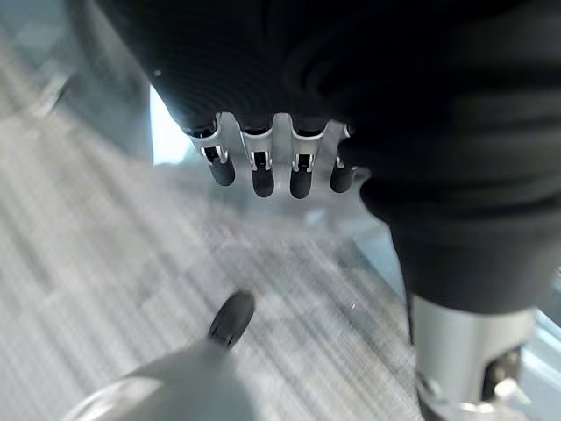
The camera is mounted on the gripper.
Of the point at <195, 60> and the point at <41, 155>, nearest the camera position is the point at <195, 60>.
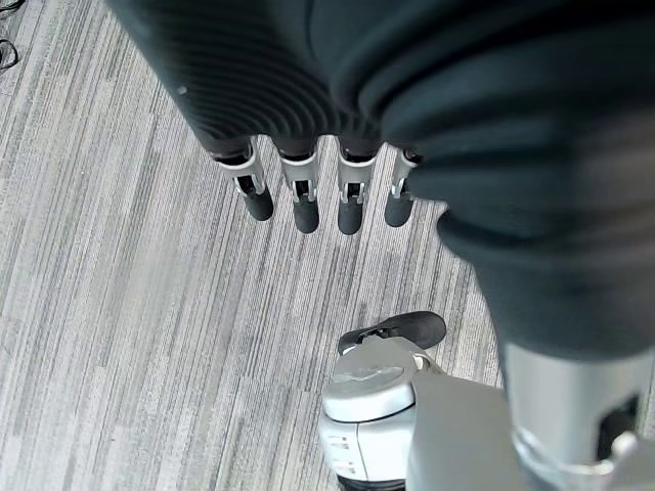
Of the point at <379, 457> and the point at <212, 240>, nearest the camera position is the point at <379, 457>.
